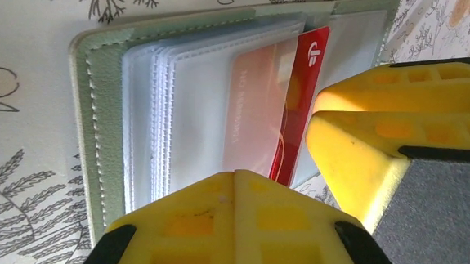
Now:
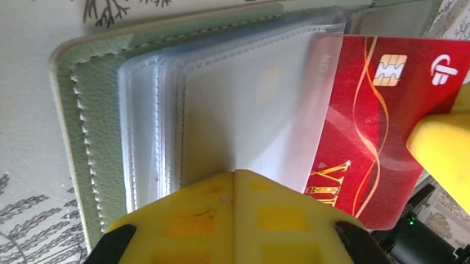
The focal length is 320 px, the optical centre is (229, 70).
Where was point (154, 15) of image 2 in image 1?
[145, 14]
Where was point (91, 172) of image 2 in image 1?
[97, 145]
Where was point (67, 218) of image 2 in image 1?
[70, 195]
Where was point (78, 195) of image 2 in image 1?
[85, 168]
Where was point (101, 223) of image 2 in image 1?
[101, 197]
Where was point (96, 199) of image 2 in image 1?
[99, 171]
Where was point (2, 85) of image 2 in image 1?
[23, 69]
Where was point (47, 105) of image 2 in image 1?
[57, 88]
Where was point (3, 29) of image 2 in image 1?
[27, 22]
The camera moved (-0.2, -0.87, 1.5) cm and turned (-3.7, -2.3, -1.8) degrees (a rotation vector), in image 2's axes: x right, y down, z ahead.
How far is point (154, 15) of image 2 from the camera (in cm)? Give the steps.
In image 1: (145, 14)
Lens distortion: small
With the camera's turn undone = (145, 14) rotated by (3.7, 2.3, 1.8) degrees = (160, -9)
Disparity in y = -9 - 15 = -24 px
Pixels from centre = -9 - 70 = -79 px
Depth = (focal length · move down - pixels from centre · move ahead) / disparity = (320 · (-0.87) - (-79) · 1.5) / (-24) = (-278.4 - (-118.5)) / (-24) = -159.9 / (-24) = 6.7 cm
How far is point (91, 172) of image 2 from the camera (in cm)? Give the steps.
In image 1: (97, 145)
Lens distortion: small
With the camera's turn undone = (97, 145) rotated by (3.7, 2.3, 1.8) degrees = (111, 119)
Disparity in y = 119 - 172 = -53 px
Pixels from centre = 119 - 70 = 49 px
Depth = (focal length · move down - pixels from centre · move ahead) / disparity = (320 · (-0.87) - 49 · 1.5) / (-53) = (-278.4 - 73.5) / (-53) = -351.9 / (-53) = 6.6 cm
